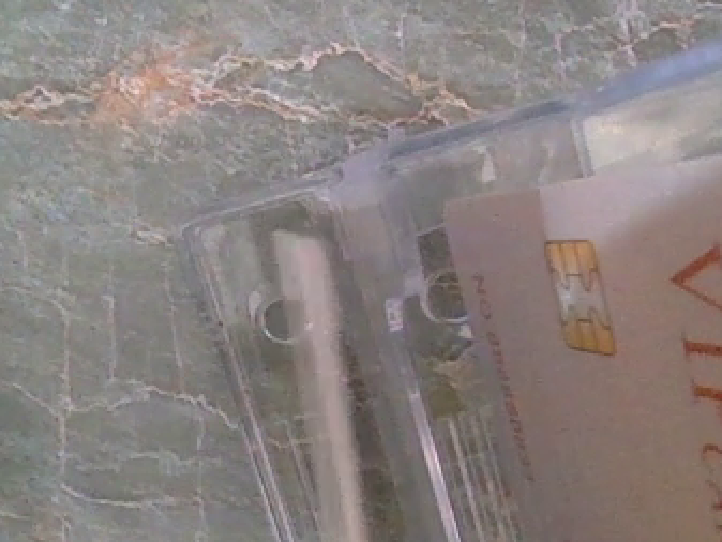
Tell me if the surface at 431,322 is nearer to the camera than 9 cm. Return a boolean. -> False
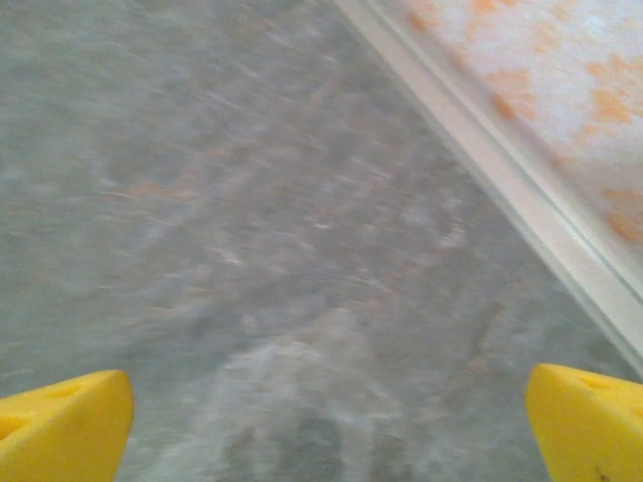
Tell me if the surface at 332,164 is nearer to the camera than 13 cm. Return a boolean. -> False
